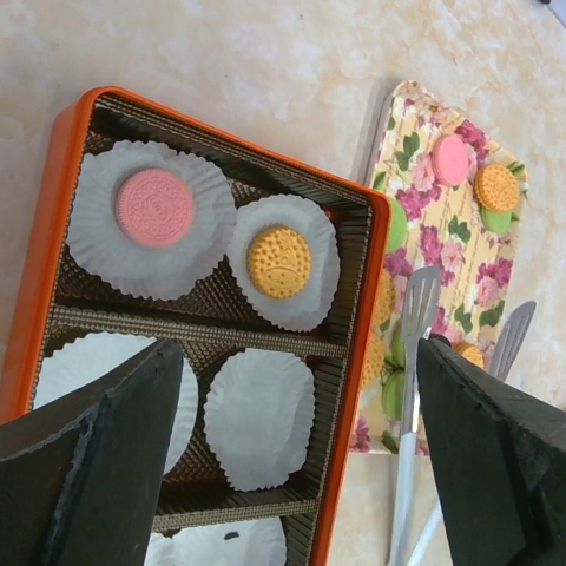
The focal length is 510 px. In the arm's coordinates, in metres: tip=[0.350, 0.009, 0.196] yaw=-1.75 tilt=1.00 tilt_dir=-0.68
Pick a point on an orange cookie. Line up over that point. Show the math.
Orange cookie: at (280, 260)
Going straight down, the gripper lands at: (136, 313)
Gap right in the image ≈ 0.107 m
Gap up in the image ≈ 0.028 m
Image right, in the arm's axes = (cos(yaw), sin(yaw)) = (cos(-1.75), sin(-1.75)) = (-0.178, -0.984)
Image up, in the arm's axes = (-sin(yaw), cos(yaw)) = (0.984, -0.178)
Move = gap right · image right + gap up · image up = 0.107 · (-0.178, -0.984) + 0.028 · (0.984, -0.178) = (0.009, -0.110) m
Goal = tip + move = (0.350, 0.009) + (0.009, -0.110) = (0.359, -0.101) m
Distance to move = √(0.009² + (-0.110)²) = 0.110 m
Lined up before the move (within 0.02 m)? 0.110 ≥ 0.02, so no
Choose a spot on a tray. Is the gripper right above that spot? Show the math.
Tray: at (71, 305)
Going straight down, the gripper lands at: (136, 313)
Gap right in the image ≈ -0.030 m
Gap up in the image ≈ 0.005 m
Image right, in the arm's axes = (cos(yaw), sin(yaw)) = (cos(-1.75), sin(-1.75)) = (-0.178, -0.984)
Image up, in the arm's axes = (-sin(yaw), cos(yaw)) = (0.984, -0.178)
Move = gap right · image right + gap up · image up = -0.030 · (-0.178, -0.984) + 0.005 · (0.984, -0.178) = (0.010, 0.029) m
Goal = tip + move = (0.350, 0.009) + (0.010, 0.029) = (0.360, 0.038) m
Distance to move = √(0.010² + 0.029²) = 0.031 m
Lined up (within 0.02 m)? 0.031 ≥ 0.02, so no
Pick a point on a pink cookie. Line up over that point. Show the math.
Pink cookie: at (155, 205)
Going straight down, the gripper lands at: (136, 313)
Gap right in the image ≈ 0.021 m
Gap up in the image ≈ 0.058 m
Image right, in the arm's axes = (cos(yaw), sin(yaw)) = (cos(-1.75), sin(-1.75)) = (-0.178, -0.984)
Image up, in the arm's axes = (-sin(yaw), cos(yaw)) = (0.984, -0.178)
Move = gap right · image right + gap up · image up = 0.021 · (-0.178, -0.984) + 0.058 · (0.984, -0.178) = (0.053, -0.031) m
Goal = tip + move = (0.350, 0.009) + (0.053, -0.031) = (0.403, -0.022) m
Distance to move = √(0.053² + (-0.031)²) = 0.061 m
Lined up before the move (within 0.02 m)? 0.061 ≥ 0.02, so no
